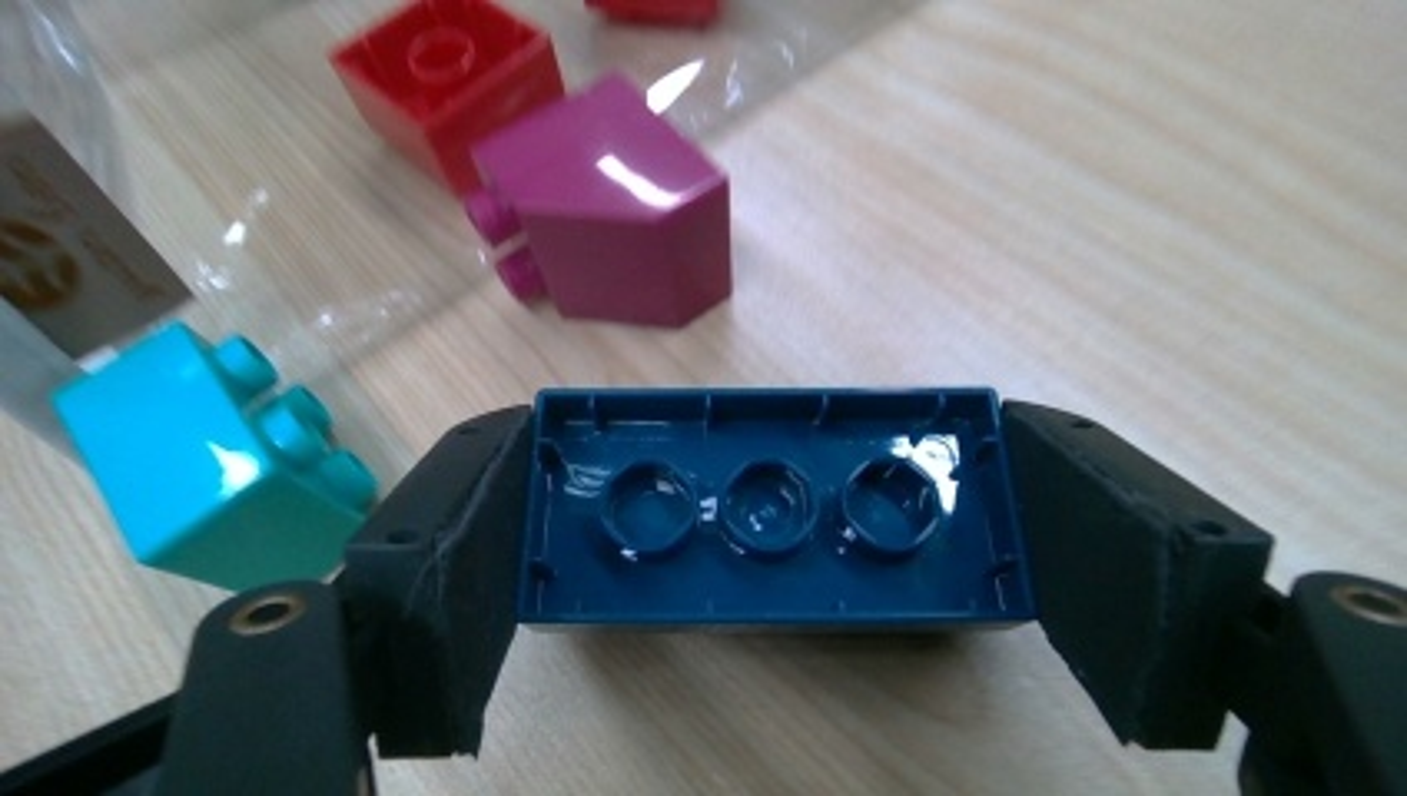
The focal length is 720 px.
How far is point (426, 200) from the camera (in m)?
0.151
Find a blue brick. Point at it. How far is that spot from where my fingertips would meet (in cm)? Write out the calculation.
Where the fingertips would meet: pixel (759, 453), depth ≈ 11.2 cm
Blue brick: pixel (230, 489), depth ≈ 9.1 cm
Forward = object depth - fingertip depth = 9.1 - 11.2 = -2.1 cm
Right of the fingertips ≈ -6.9 cm
Down from the fingertips ≈ 0.3 cm
Distance = √(forward² + right² + down²) = √((-2.1)² + (-6.9)² + 0.3²) = 7.2 cm
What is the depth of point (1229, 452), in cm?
11.8
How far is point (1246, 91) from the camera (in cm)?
15.2
